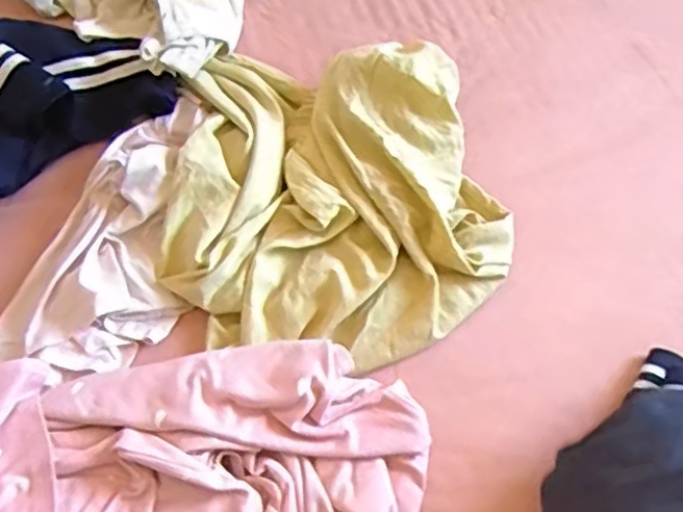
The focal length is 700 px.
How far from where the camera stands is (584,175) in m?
0.68

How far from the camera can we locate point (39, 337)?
1.845 feet

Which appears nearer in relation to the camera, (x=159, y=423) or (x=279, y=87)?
(x=159, y=423)

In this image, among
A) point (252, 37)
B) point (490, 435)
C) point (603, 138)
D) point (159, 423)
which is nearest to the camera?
point (159, 423)

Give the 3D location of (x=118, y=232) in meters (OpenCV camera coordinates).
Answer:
(-0.199, -0.021, 0.610)

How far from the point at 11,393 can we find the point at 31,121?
282 mm

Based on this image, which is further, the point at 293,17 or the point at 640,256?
the point at 293,17

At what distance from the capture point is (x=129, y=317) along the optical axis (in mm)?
581

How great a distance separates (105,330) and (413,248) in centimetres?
26.7

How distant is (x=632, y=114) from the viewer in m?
0.74

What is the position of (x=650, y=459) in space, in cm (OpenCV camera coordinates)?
(20.0, 13.3, 45.9)

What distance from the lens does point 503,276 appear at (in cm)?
61.2

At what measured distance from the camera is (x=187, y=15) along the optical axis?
0.71m

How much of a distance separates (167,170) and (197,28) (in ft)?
0.62

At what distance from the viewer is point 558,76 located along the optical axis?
76.8 cm

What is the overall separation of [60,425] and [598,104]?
60.5 centimetres

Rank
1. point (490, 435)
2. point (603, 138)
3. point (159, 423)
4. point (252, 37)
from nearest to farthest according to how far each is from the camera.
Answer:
point (159, 423) < point (490, 435) < point (603, 138) < point (252, 37)

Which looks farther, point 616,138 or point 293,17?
point 293,17

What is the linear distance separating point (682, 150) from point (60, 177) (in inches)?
24.19

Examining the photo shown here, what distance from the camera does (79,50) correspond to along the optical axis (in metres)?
0.71

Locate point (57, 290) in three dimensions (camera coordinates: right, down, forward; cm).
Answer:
(-24.0, 3.0, 57.9)

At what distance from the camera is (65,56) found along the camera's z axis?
0.69 metres

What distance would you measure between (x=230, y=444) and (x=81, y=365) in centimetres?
14.7
